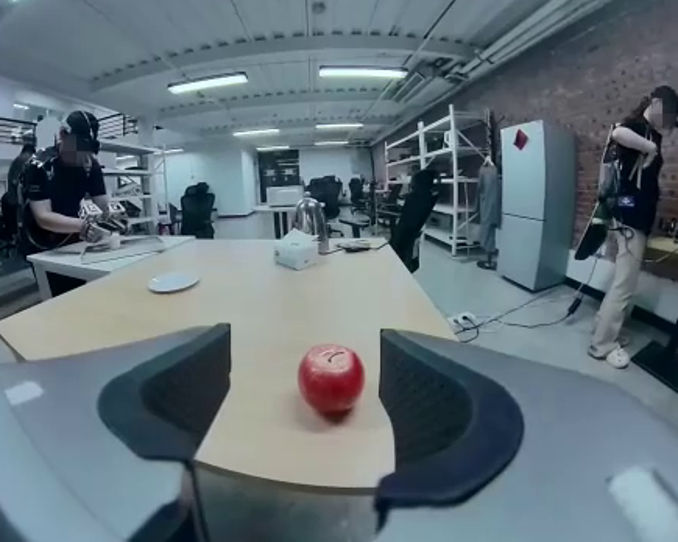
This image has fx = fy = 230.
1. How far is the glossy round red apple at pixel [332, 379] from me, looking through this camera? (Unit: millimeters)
251
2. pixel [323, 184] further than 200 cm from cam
Yes
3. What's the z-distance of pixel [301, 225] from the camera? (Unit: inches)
33.4
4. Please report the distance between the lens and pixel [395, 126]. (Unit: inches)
177.4
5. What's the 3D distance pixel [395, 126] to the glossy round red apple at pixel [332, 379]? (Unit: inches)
215.7
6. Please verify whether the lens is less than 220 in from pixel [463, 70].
Yes
